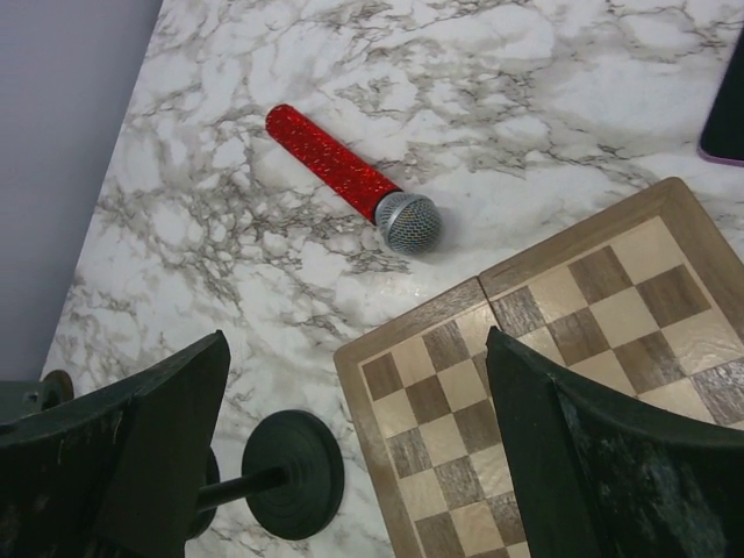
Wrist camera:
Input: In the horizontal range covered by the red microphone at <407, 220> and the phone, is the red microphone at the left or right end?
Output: left
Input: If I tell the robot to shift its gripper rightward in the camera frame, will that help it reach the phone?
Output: yes
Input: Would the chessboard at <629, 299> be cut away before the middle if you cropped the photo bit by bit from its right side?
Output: yes
